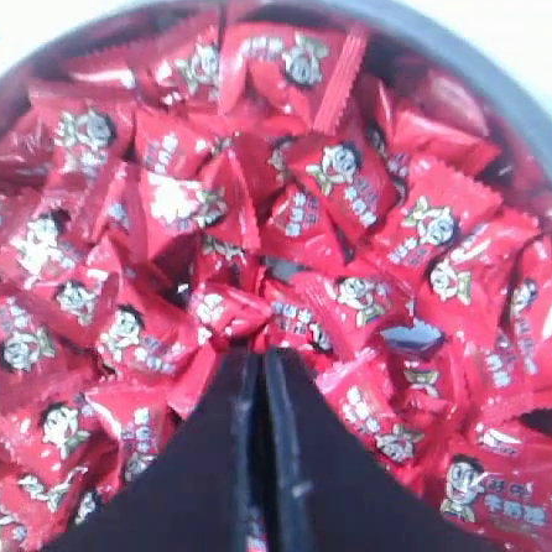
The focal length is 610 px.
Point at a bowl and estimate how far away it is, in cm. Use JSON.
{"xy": [540, 173], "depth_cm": 16.3}
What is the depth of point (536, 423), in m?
0.178
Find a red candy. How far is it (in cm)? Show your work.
Pixel: (303, 69)
Edges: (220, 56), (352, 82)
Size in pixels = √((352 - 220)² + (82 - 56)²) = 135 px
Actual size ≈ 4.0 cm
Depth = focal length · actual size / size in pixels = 610 · 4.0 / 135 = 18.1 cm
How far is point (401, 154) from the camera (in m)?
0.183
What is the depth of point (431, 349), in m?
0.191
